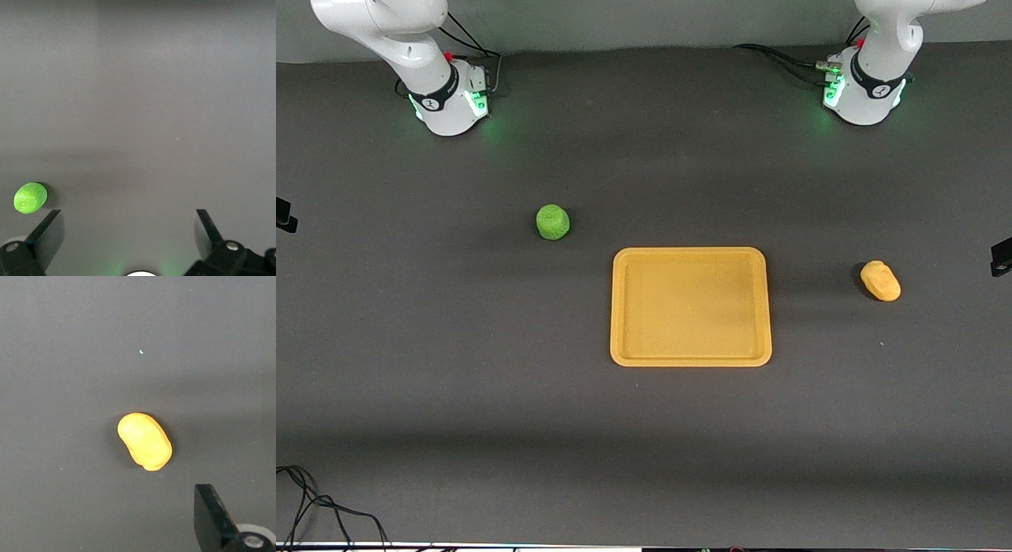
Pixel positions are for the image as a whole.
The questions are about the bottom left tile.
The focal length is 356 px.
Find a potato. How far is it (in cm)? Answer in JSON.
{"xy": [146, 441], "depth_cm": 50.0}
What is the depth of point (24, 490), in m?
0.572
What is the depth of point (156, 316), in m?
0.522
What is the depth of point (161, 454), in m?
0.502
